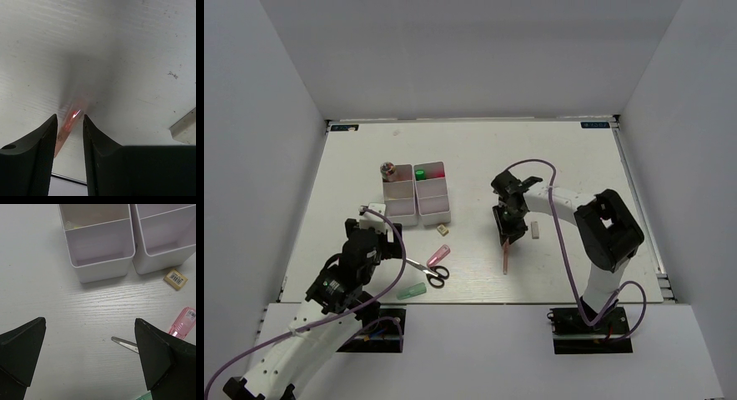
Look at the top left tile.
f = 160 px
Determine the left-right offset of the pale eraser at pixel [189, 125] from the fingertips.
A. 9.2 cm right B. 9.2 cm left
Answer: A. 9.2 cm right
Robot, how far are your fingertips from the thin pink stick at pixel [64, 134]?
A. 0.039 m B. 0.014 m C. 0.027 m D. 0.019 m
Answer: A. 0.039 m
